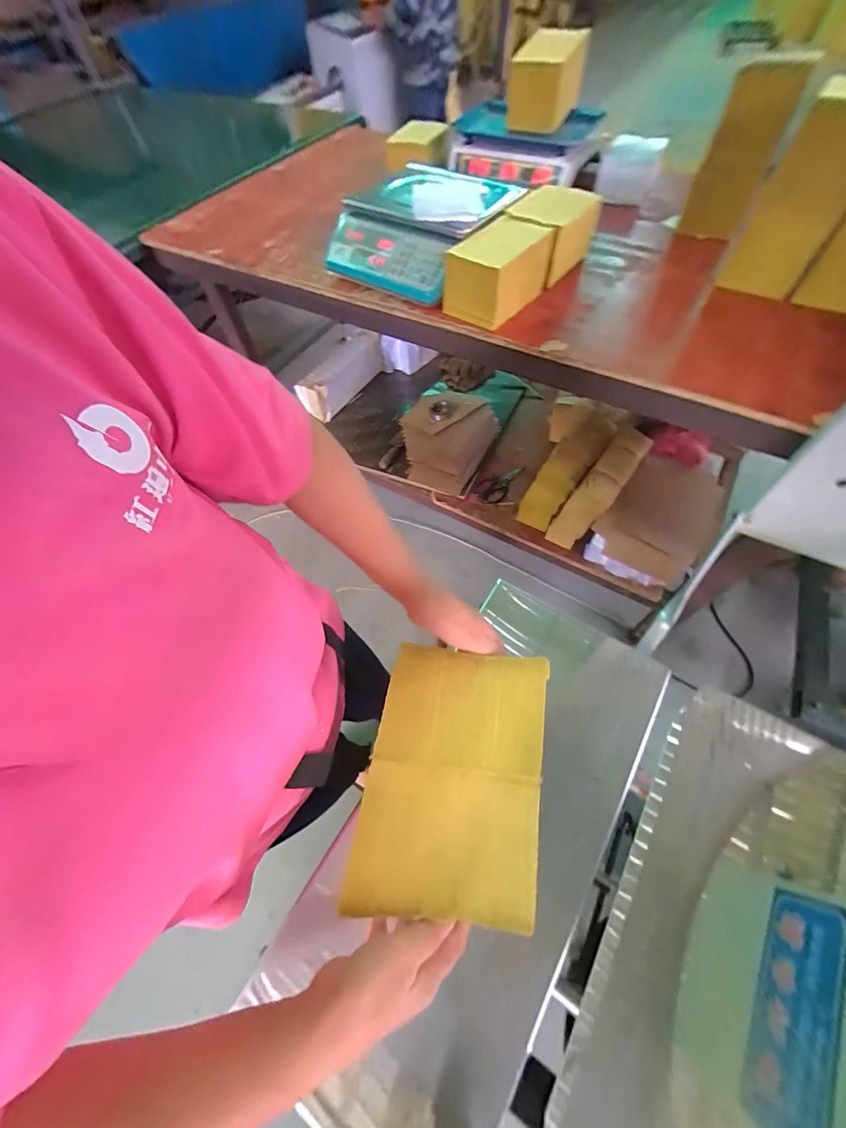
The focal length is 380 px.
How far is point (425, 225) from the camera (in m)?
0.723
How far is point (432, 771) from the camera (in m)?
0.358
